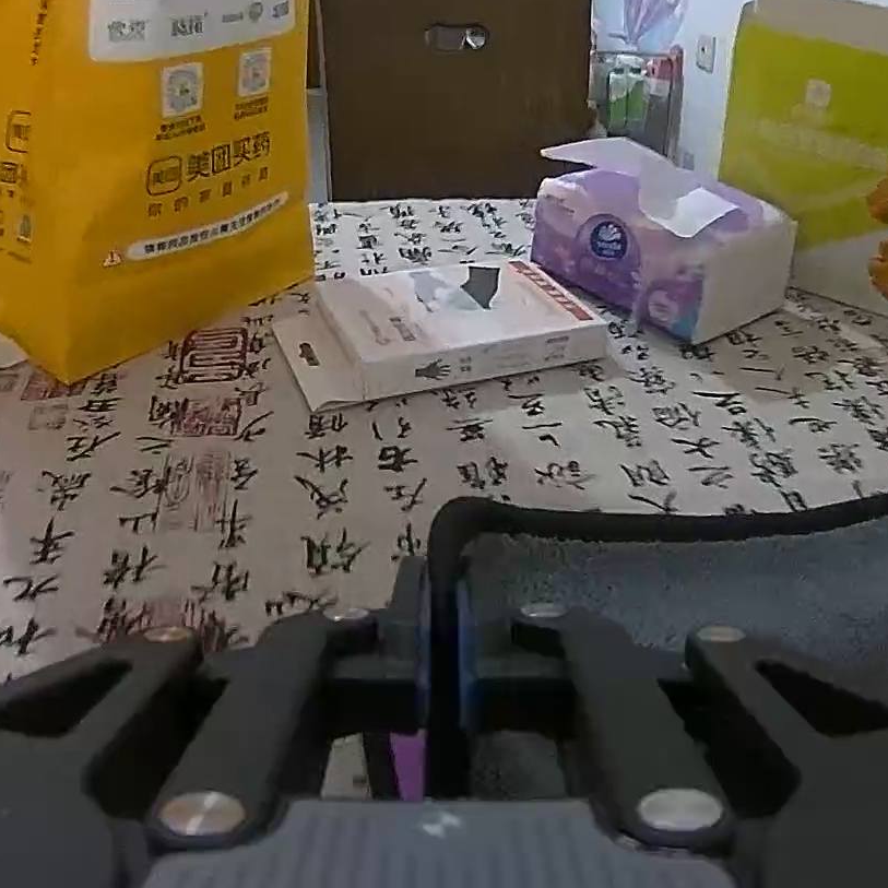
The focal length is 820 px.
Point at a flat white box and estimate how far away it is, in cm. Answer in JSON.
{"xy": [439, 331], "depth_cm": 40.0}
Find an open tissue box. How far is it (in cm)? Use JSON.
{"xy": [658, 249], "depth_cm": 43.1}
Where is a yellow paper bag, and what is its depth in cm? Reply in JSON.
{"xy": [144, 52], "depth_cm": 32.0}
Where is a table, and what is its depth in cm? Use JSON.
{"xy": [101, 522], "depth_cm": 30.2}
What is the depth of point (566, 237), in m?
0.488
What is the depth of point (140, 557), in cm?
28.7
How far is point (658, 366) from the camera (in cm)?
42.3
